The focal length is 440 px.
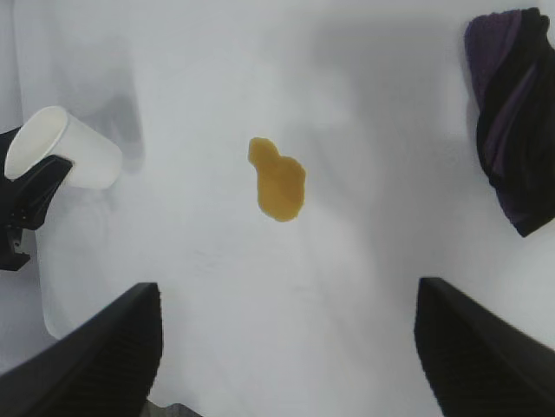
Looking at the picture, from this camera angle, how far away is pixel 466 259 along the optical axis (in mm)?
279

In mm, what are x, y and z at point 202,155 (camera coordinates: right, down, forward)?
(-76, -43, 432)

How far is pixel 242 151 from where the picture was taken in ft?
1.304

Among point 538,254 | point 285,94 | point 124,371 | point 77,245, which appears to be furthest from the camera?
point 77,245

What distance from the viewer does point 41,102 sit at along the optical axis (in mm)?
653

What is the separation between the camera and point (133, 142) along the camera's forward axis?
1.662 ft

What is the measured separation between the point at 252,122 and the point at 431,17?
0.165 meters

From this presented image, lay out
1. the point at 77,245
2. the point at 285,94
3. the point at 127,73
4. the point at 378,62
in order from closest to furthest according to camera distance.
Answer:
1. the point at 378,62
2. the point at 285,94
3. the point at 127,73
4. the point at 77,245

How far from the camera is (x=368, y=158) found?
316mm

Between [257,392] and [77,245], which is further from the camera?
[77,245]

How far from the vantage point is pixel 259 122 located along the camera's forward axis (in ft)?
1.250

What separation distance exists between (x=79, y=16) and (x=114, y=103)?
0.136m

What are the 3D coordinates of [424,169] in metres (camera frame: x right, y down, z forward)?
(0.094, -0.019, 0.291)

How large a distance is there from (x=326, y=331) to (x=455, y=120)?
185 mm

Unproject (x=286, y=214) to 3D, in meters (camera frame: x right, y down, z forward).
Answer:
(0.005, 0.013, 0.370)

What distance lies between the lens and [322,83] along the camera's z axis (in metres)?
0.337

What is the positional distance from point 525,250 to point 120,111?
0.439m

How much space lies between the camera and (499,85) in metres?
0.226

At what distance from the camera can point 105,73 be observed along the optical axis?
0.534m

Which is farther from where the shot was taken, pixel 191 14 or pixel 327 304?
pixel 191 14

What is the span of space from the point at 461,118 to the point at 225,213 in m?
0.227

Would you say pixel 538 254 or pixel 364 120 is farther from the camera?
pixel 364 120

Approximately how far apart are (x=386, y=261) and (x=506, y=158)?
0.116 metres
